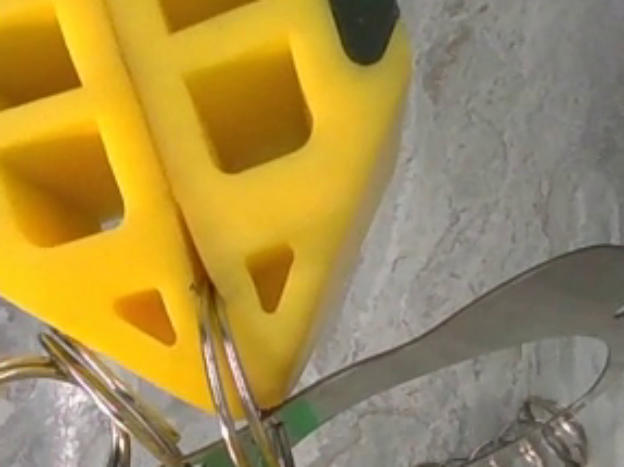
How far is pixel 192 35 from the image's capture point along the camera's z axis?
0.259 ft

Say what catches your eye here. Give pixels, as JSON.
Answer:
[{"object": "flat metal tag", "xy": [538, 324]}]

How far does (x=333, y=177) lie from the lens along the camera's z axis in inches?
3.25

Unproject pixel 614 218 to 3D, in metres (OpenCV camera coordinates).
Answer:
(0.096, -0.005, 0.270)

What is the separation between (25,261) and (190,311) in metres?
0.017

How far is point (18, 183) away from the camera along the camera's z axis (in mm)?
82

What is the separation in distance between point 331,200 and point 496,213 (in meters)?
0.200

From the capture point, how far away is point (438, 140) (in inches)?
11.40

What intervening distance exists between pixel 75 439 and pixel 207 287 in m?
0.189

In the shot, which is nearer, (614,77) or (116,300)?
(116,300)

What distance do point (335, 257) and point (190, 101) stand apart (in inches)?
0.82

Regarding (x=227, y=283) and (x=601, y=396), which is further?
(x=601, y=396)

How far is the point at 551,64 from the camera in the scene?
0.982 feet

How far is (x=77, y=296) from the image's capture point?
0.269 feet

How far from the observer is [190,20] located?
0.084 meters

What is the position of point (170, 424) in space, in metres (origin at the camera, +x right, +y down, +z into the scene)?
(-0.042, 0.056, 0.249)

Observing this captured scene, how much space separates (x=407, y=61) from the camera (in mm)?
83

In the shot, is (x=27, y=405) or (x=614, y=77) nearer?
(x=27, y=405)
